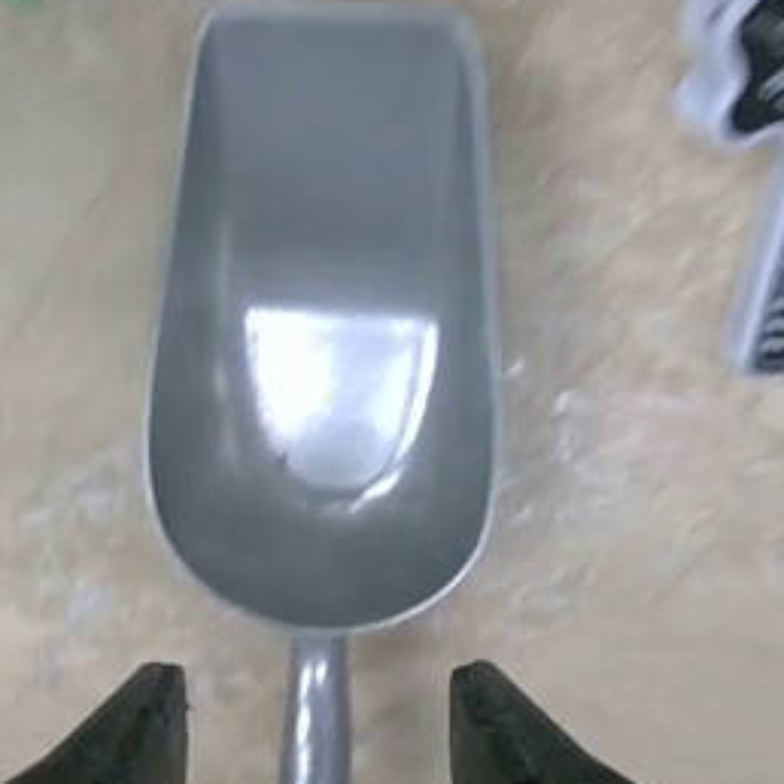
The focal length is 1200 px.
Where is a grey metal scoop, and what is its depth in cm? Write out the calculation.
Pixel: (323, 372)
Edge pixels: (147, 452), (493, 452)
Size in pixels = 493 - 147 = 346 px
Real size ≈ 7.8 cm
Distance = focal length × real size / size in pixels = 1200 × 7.8 / 346 = 27.1 cm
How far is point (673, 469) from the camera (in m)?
0.305
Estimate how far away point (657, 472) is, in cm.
30.5
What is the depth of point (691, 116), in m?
0.262
